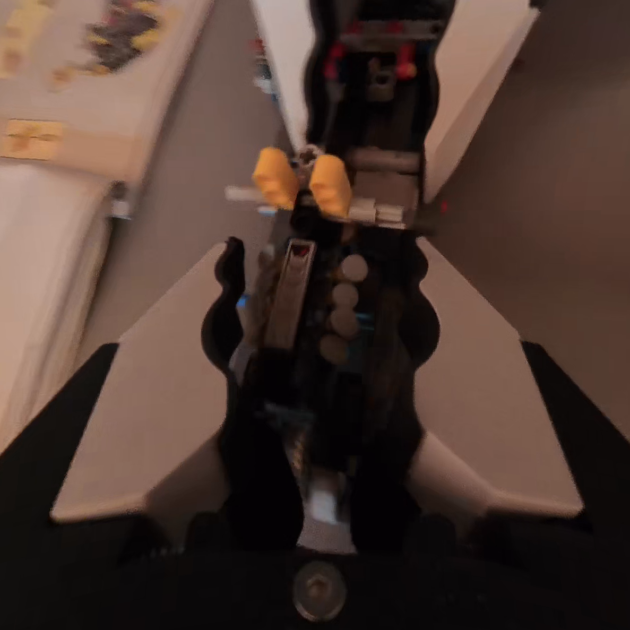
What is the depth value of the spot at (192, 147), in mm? Its depth is about 218 millimeters.
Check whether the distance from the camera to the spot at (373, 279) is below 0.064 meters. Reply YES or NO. NO
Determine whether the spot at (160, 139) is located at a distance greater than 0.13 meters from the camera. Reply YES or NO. YES
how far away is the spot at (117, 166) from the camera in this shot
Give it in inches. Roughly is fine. Roughly 9 inches.
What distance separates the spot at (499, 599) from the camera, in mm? 50 millimeters or so.
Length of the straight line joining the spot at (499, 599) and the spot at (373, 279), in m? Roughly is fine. About 0.09 meters apart.
